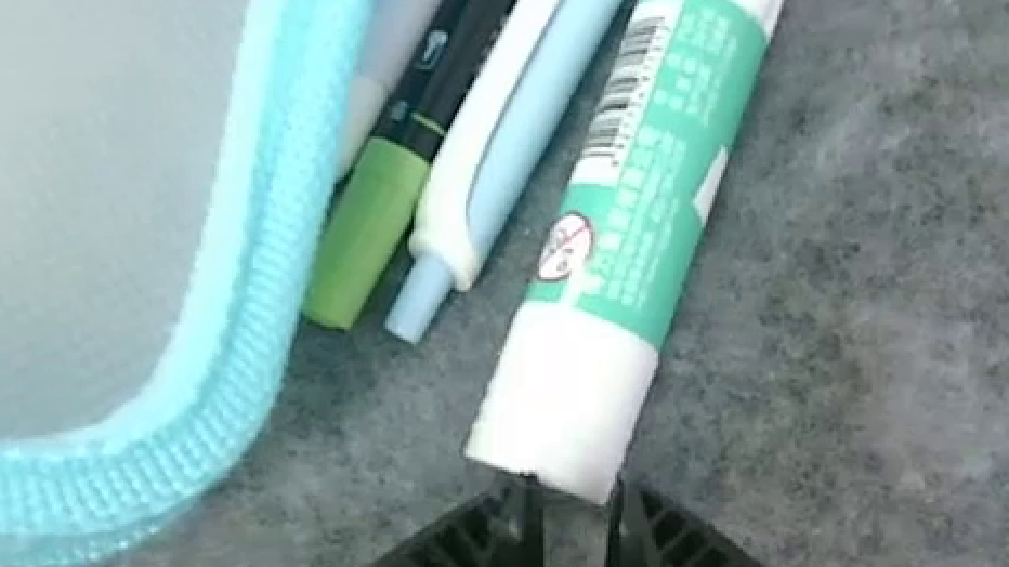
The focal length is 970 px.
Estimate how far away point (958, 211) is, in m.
0.154
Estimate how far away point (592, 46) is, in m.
0.140
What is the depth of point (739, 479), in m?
0.141
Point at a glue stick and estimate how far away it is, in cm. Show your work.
Location: (637, 204)
Edges: (571, 175), (705, 224)
Apparent size = sqrt((705 - 571)^2 + (224 - 175)^2) = 143 px
Actual size: about 2.0 cm
Distance from the camera = focal length * actual size / apparent size = 970 * 2.0 / 143 = 13.6 cm
